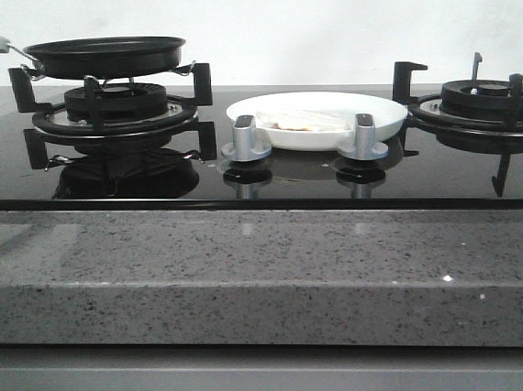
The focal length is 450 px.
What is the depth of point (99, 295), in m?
0.236
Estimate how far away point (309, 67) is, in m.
0.775
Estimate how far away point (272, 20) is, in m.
0.749
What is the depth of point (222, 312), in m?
0.239
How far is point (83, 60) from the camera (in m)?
0.429
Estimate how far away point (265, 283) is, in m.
0.233
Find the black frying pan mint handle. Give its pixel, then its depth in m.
(119, 56), 0.434 m
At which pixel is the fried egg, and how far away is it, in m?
(279, 119), 0.391 m
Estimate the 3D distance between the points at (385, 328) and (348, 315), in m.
0.022
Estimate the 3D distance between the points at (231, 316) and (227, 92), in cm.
62.0
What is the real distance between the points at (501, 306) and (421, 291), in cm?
4.3
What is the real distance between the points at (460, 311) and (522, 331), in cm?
3.7
